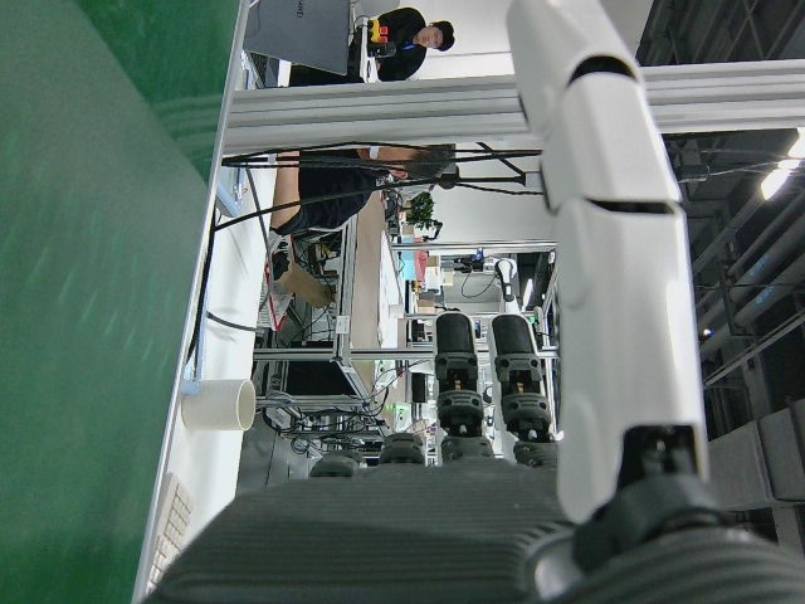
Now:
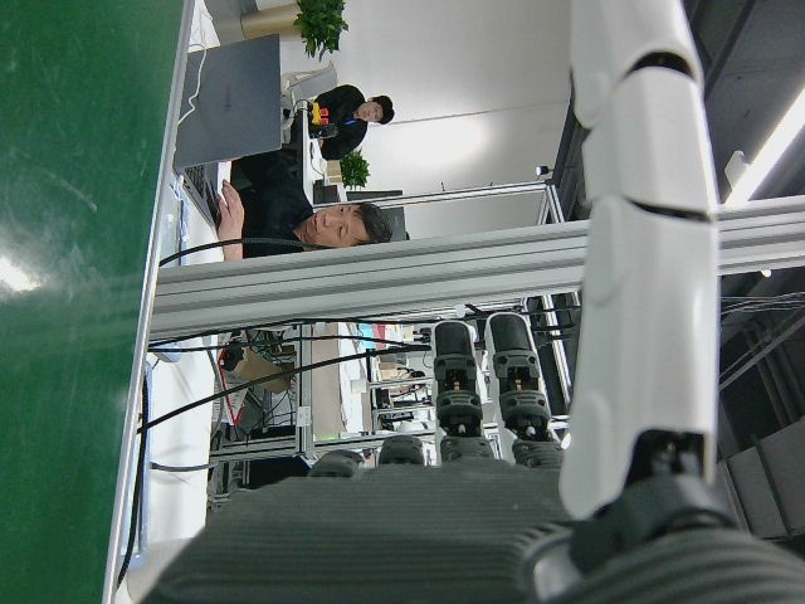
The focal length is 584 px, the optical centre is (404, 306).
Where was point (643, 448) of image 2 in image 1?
on the gripper
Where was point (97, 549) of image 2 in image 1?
[188, 237]
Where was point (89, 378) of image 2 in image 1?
[188, 101]
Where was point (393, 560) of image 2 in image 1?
on the gripper
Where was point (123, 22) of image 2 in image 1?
out of view
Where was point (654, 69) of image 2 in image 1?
moved
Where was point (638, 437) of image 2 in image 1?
on the gripper
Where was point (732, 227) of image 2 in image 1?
[769, 81]
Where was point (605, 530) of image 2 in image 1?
on the gripper
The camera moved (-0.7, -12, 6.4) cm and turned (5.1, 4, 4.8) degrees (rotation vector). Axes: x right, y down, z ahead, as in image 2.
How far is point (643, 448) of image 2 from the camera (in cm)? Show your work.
Same point in image 1: it moves with the camera, so can't triangulate
Estimated depth ~ 7.5 cm
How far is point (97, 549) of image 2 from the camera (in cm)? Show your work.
Same point in image 1: (188, 237)
Lens distortion: small
Corrected for the turn = (188, 237) rotated by (-5.1, -4, -4.8) degrees = (139, 308)
Disparity in y = 308 - 549 = -241 px
Pixels from centre = 308 - 306 = 2 px
Depth = (focal length * move down - pixels from centre * move ahead) / disparity = (584 * (-12) - 2 * 6.4) / (-241) = (-7008 - 12.8) / (-241) = -7020.8 / (-241) = 29.1 cm
